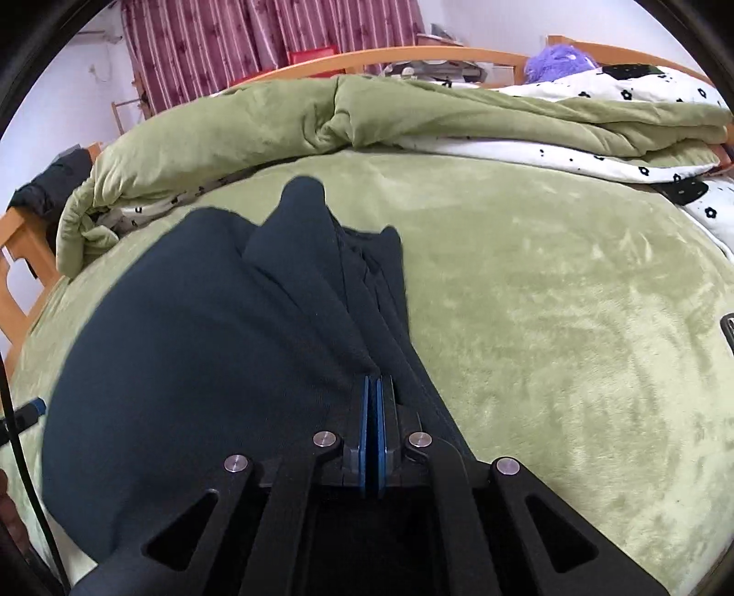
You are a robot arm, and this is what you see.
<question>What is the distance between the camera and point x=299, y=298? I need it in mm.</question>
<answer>It's roughly 156 mm from the lens.</answer>
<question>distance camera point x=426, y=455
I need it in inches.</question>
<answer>That's 2.8 in.</answer>
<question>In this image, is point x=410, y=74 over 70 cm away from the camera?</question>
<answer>yep</answer>
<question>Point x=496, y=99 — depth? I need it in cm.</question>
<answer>I'd say 38.2 cm.</answer>
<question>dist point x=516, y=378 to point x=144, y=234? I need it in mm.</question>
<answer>Around 719 mm.</answer>
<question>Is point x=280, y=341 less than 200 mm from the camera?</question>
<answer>yep</answer>
